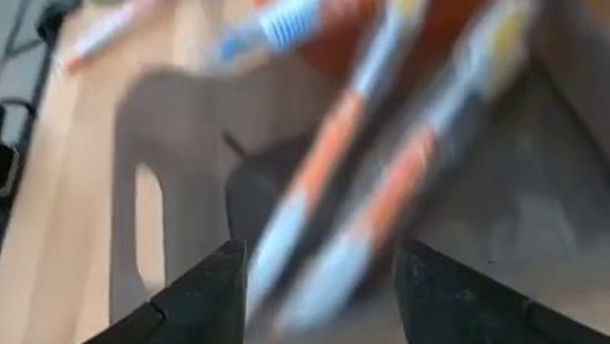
How far apart, point to point, are point (402, 198) and point (262, 145) in cm?
9.6 cm.
Estimate the camera's range to point (262, 145). (in cm)
27.7 cm.
If I drew a straight line from point (454, 44) to point (344, 174), how long would it be in cm?
7.5 cm.
How far into the scene is point (454, 44), counting from the camera in cm?
22.3 cm.
Pick the nearer of point (263, 108) and point (315, 289).
Point (315, 289).
camera to point (344, 174) distance pls
(in cm)
22.5 cm.
